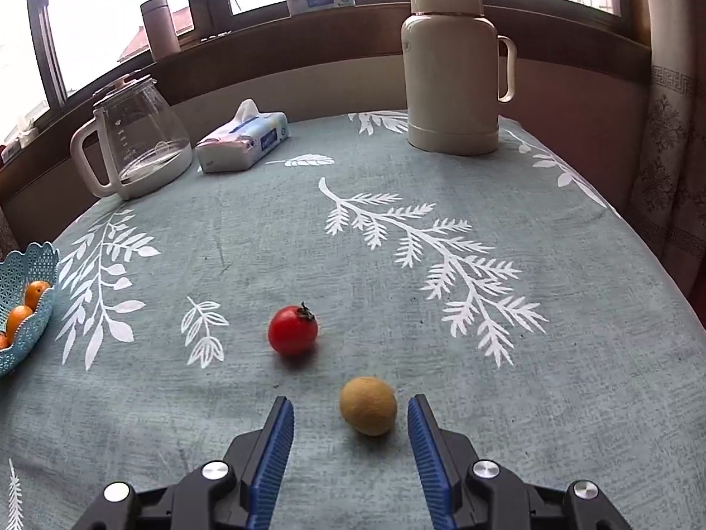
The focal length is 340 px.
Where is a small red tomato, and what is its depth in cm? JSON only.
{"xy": [293, 329], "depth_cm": 18.7}
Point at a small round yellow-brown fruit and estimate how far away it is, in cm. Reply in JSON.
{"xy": [368, 402], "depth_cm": 14.9}
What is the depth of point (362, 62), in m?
0.524
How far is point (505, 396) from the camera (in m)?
0.159
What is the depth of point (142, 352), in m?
0.219
